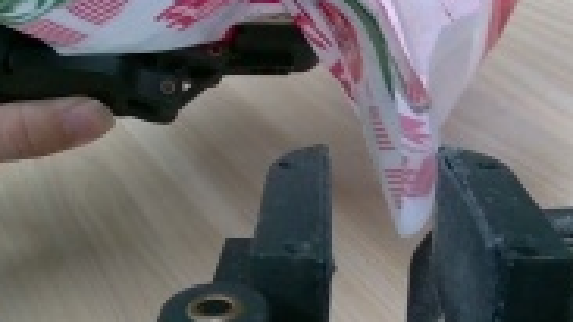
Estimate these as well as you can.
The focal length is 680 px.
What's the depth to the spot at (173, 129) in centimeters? Approx. 37cm.
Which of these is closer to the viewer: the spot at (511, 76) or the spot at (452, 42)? The spot at (452, 42).
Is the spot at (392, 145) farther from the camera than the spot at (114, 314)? No.
